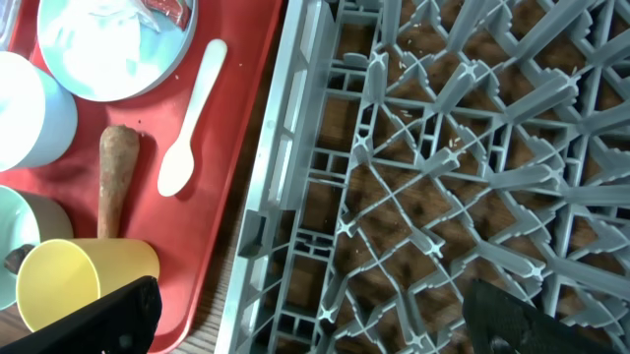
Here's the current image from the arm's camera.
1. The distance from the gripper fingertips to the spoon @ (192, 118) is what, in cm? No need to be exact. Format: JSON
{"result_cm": 26}
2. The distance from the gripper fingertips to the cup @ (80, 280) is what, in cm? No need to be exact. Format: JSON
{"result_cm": 27}
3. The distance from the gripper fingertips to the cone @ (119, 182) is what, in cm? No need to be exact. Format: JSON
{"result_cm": 28}
